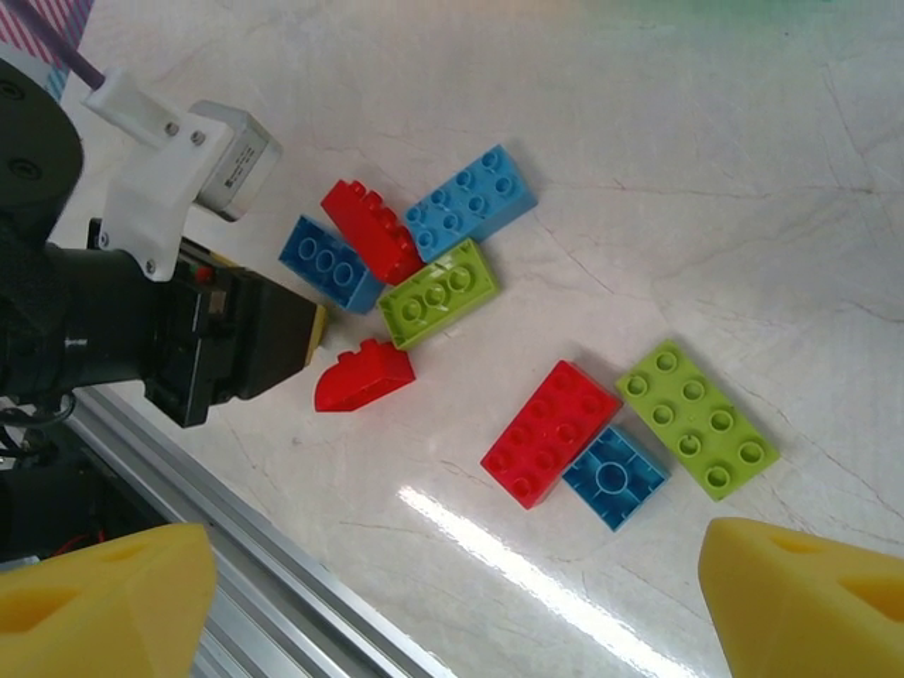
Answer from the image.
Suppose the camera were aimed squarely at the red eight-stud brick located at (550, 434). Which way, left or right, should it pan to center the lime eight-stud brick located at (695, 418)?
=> right
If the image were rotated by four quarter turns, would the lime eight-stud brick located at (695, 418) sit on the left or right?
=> right
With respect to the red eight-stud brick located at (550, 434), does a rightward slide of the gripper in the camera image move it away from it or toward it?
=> toward it
